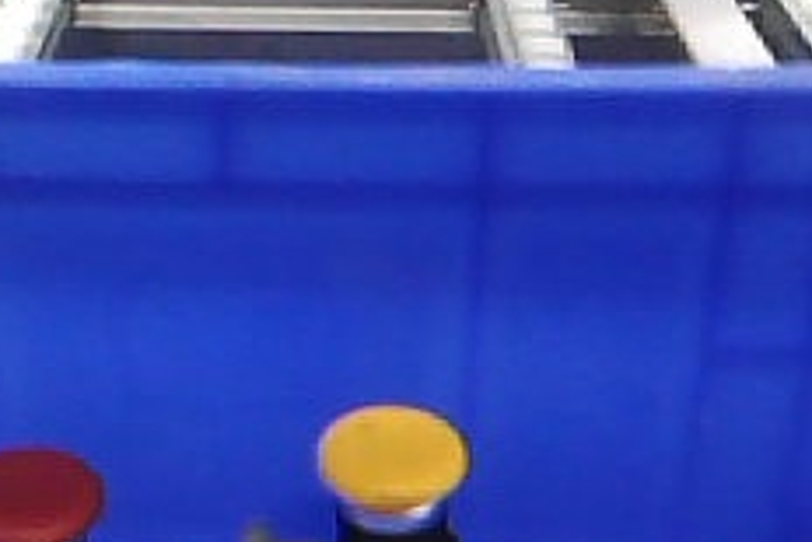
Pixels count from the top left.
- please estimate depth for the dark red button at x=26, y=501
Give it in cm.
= 43.1
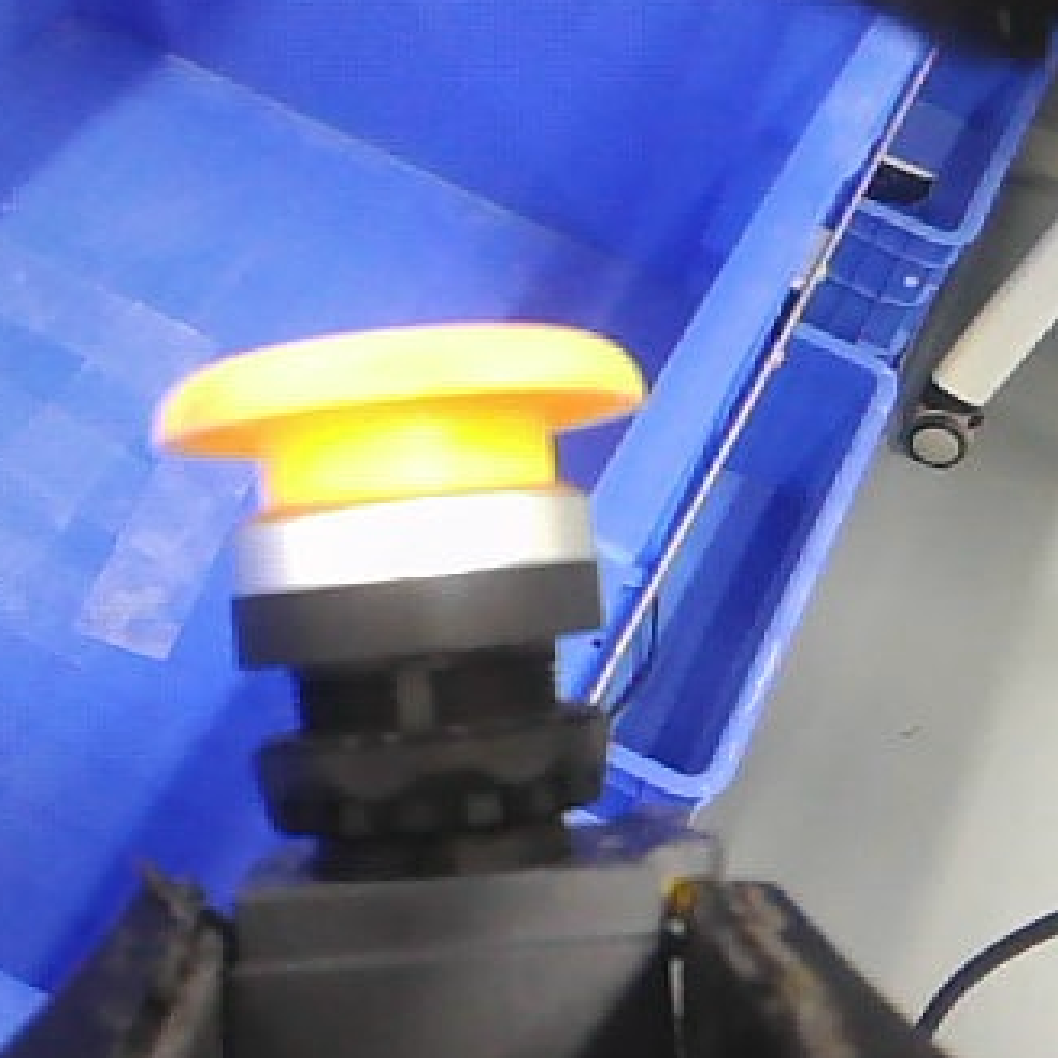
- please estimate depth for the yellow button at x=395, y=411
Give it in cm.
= 12.1
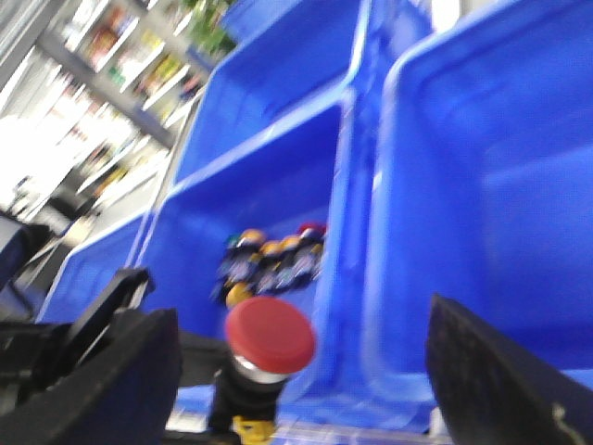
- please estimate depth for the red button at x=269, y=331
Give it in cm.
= 18.4
